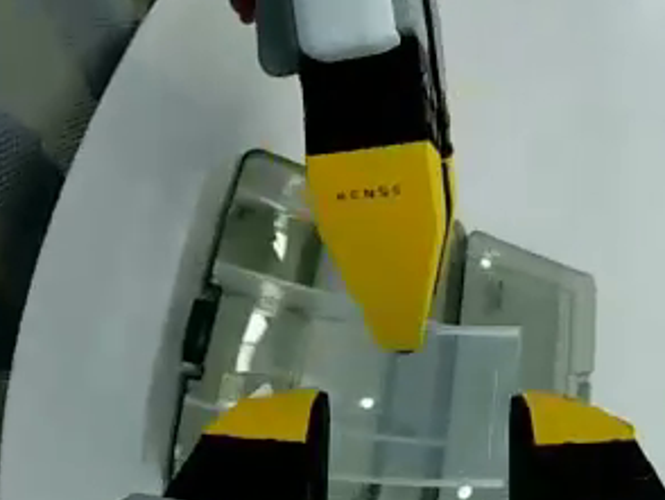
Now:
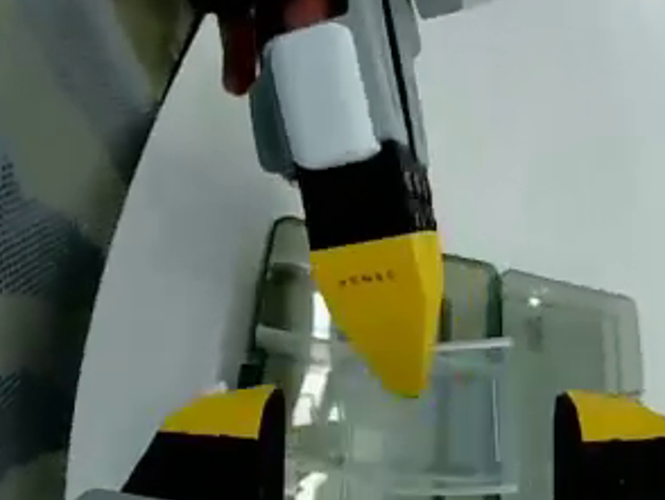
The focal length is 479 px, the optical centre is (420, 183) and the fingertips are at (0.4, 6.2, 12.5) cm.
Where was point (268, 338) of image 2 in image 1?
[224, 274]
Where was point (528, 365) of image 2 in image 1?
[483, 331]
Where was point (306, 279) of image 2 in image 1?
[269, 216]
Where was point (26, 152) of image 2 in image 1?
out of view
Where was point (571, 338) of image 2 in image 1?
[527, 308]
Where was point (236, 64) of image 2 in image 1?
out of view
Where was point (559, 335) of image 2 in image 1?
[516, 304]
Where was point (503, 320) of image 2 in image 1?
[464, 280]
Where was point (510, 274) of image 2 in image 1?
[475, 236]
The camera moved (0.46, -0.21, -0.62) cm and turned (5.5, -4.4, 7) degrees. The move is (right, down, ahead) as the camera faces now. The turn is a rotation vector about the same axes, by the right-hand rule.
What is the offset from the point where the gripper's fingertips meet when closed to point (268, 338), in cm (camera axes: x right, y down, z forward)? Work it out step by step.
In image 1: (224, 274)
Lens distortion: too large to triangulate
Depth by eye ≈ 17.6 cm
Right of the camera ≈ -6.1 cm
Down from the camera ≈ 6.1 cm
Offset = (right, down, depth) − fingertips = (-6.1, 6.1, 17.6) − (0.4, 6.2, 12.5) = (-6.5, -0.1, 5.1) cm
Between the fingers? no
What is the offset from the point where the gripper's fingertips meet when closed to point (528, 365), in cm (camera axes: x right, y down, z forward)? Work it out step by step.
In image 1: (483, 331)
Lens distortion: too large to triangulate
Depth by eye ≈ 24.2 cm
Right of the camera ≈ 5.8 cm
Down from the camera ≈ 9.9 cm
Offset = (right, down, depth) − fingertips = (5.8, 9.9, 24.2) − (0.4, 6.2, 12.5) = (5.4, 3.7, 11.7) cm
Between the fingers? no
